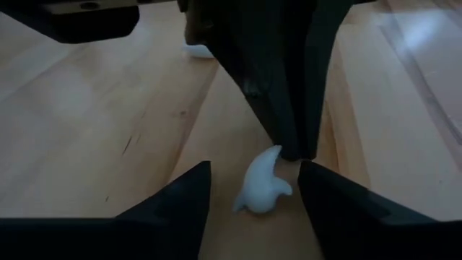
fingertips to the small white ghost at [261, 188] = 2.0 centimetres
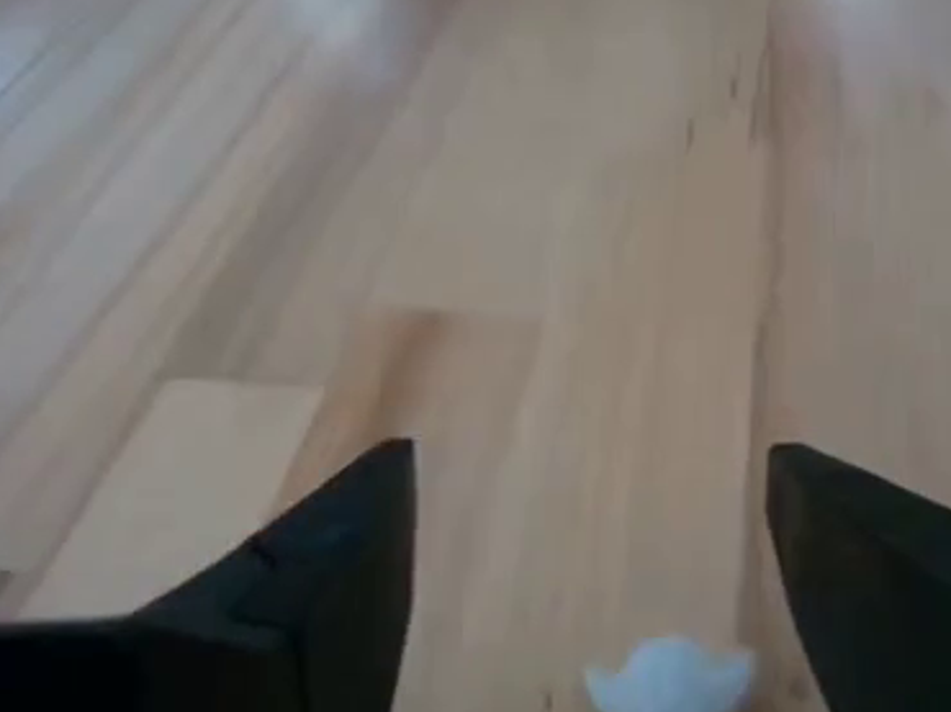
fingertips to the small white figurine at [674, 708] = 4.4 centimetres
